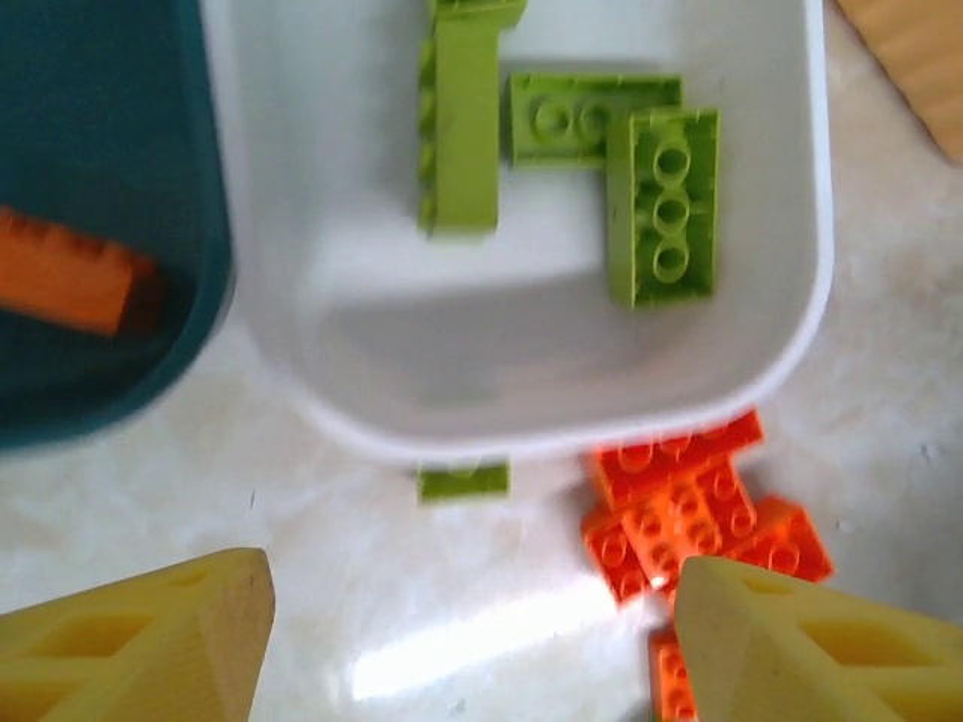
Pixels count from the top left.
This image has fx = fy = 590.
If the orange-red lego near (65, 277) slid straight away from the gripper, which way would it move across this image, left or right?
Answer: left
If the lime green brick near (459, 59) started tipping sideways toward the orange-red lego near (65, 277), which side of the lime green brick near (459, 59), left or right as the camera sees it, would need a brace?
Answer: left
